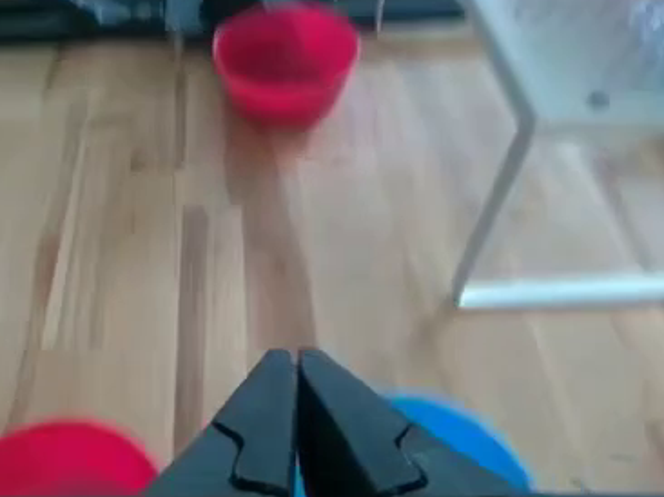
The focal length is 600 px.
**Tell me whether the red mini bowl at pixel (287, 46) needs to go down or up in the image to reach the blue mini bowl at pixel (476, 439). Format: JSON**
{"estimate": "down"}

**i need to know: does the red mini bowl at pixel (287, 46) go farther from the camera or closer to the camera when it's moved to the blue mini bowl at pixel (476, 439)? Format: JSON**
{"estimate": "closer"}

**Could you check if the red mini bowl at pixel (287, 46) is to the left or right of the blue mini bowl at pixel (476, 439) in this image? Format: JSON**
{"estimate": "left"}

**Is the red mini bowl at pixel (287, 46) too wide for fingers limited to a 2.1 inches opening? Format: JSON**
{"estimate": true}

